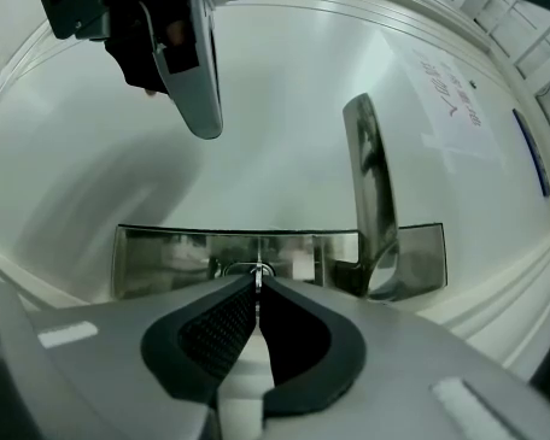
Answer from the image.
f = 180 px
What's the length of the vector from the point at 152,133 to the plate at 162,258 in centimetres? 13.1 centimeters
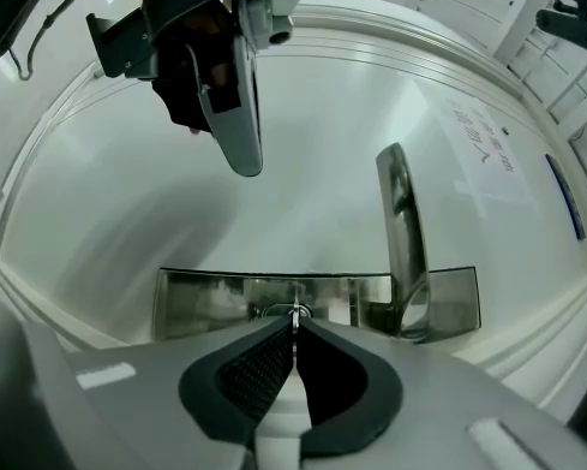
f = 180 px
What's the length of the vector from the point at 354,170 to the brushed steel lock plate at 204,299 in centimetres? 20.1 centimeters
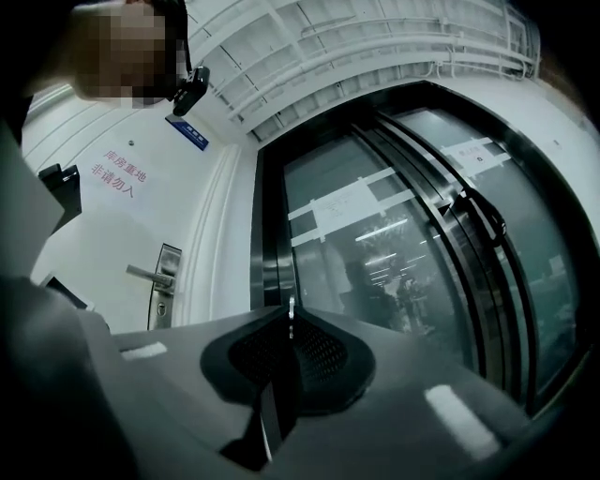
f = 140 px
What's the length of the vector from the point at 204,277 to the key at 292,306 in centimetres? 43.0 centimeters
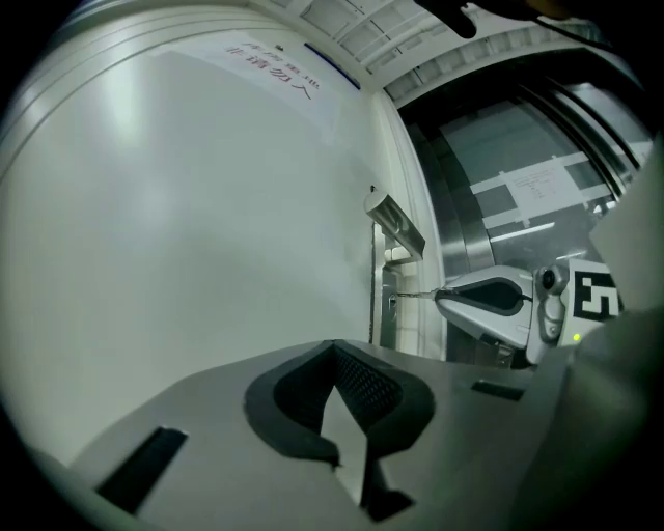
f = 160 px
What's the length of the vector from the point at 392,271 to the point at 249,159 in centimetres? 22.0 centimeters
